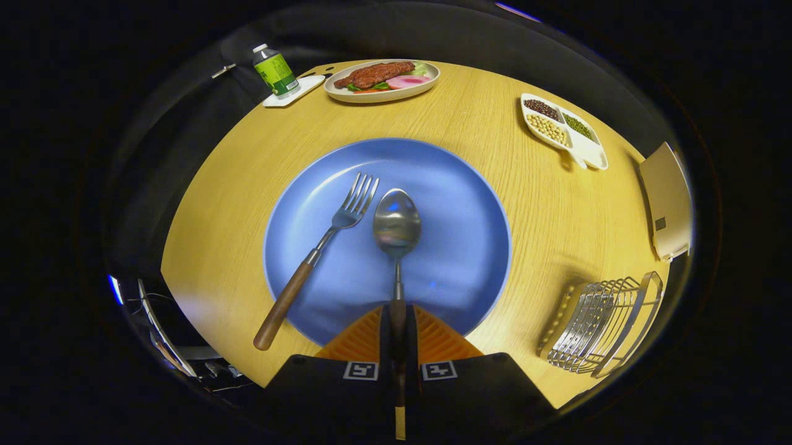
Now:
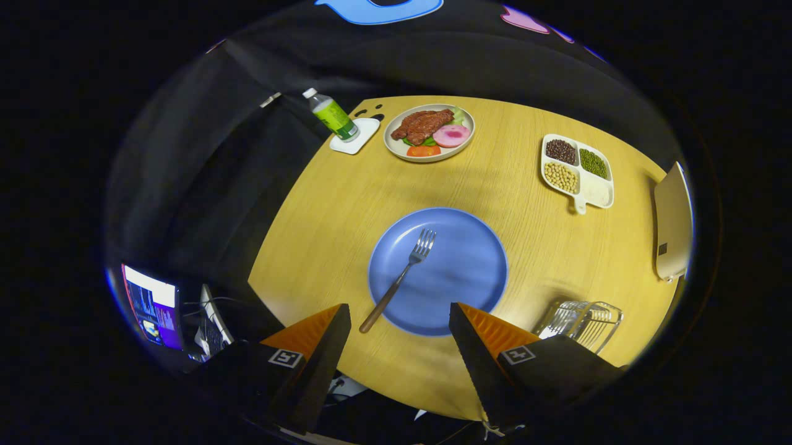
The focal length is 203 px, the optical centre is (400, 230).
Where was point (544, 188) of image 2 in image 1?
[529, 138]
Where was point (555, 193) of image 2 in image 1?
[543, 145]
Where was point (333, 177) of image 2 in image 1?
[255, 131]
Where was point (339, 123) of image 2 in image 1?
[278, 76]
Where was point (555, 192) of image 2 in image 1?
[543, 144]
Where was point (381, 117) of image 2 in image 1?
[329, 75]
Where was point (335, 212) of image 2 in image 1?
[245, 168]
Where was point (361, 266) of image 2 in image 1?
[263, 238]
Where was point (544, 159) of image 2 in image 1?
[526, 111]
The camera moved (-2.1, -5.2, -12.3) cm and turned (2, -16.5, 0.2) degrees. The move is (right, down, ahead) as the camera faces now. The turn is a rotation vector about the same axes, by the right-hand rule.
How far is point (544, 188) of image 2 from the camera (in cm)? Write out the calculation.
In image 1: (529, 138)
Lens distortion: too large to triangulate
Depth: about 27.6 cm
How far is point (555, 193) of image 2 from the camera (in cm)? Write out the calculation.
In image 1: (543, 145)
Lens distortion: too large to triangulate
Depth: about 26.5 cm
